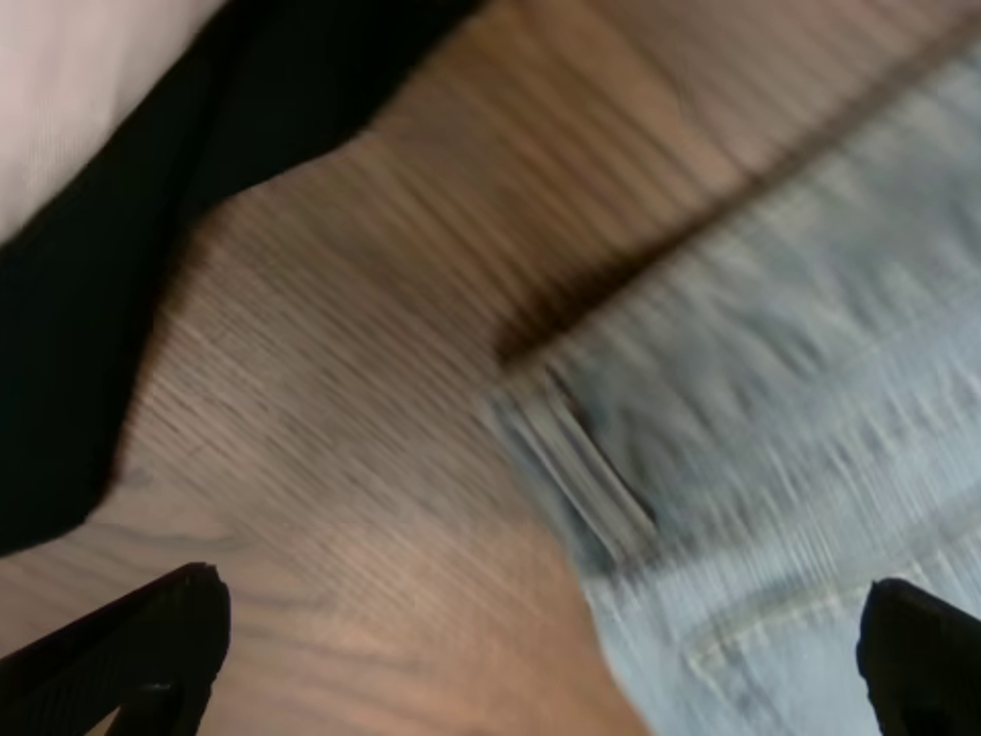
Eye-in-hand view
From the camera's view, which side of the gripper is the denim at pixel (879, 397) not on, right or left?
left

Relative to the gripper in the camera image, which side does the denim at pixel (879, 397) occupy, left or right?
right

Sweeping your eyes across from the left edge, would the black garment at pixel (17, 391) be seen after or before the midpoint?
before

